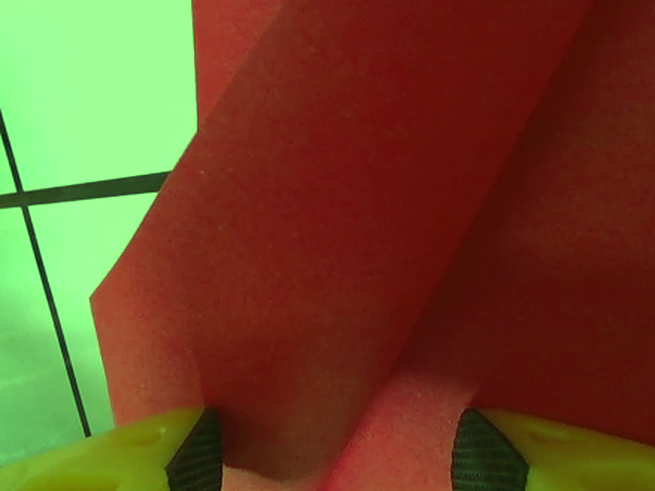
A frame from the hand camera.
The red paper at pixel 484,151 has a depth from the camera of 7.3 centimeters.
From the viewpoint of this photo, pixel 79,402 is 17.0 centimeters away.
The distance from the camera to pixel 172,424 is 8.3 centimeters.
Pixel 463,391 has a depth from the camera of 8.5 centimeters.
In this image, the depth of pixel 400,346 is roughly 8.8 centimeters.
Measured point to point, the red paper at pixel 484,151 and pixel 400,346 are 3.2 centimeters apart.
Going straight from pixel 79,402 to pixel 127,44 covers 10.6 centimeters.
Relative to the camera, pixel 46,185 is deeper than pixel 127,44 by 3.3 centimeters.
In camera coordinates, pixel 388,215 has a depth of 8.0 centimeters.
